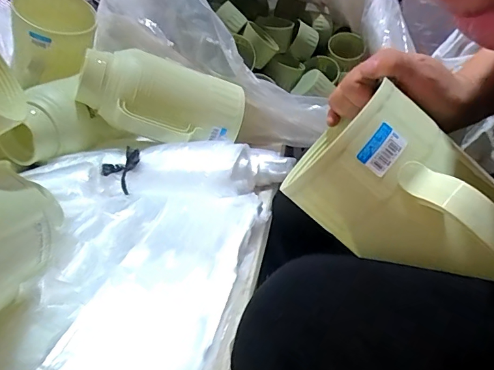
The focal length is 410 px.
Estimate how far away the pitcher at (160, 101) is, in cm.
63.3
